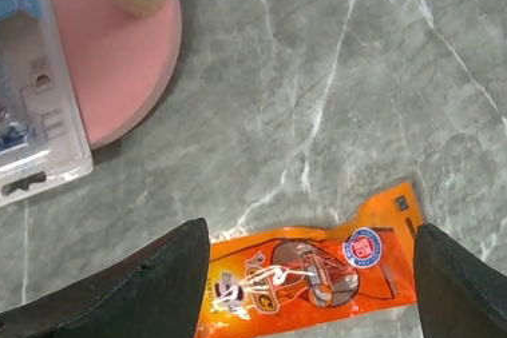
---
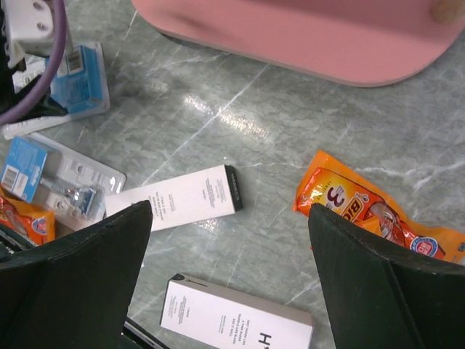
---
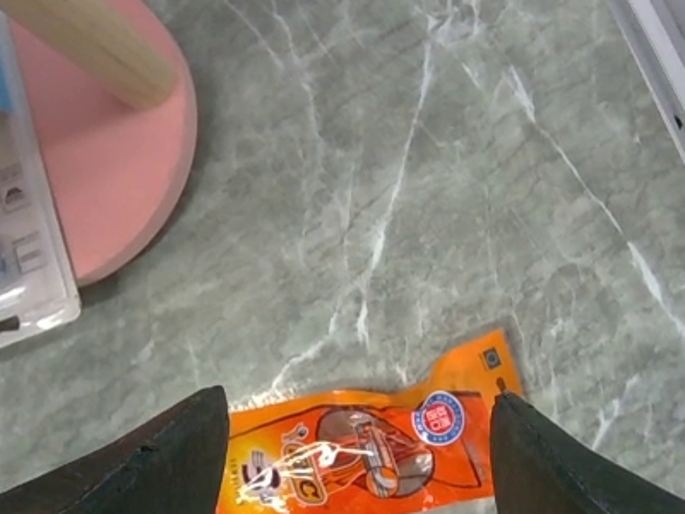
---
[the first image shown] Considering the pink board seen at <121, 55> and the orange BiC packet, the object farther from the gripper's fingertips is the pink board.
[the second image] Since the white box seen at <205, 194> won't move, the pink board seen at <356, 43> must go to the left in the image to meet it.
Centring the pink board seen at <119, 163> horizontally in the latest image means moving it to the right.
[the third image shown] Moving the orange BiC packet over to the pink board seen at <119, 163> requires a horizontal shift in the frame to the left.
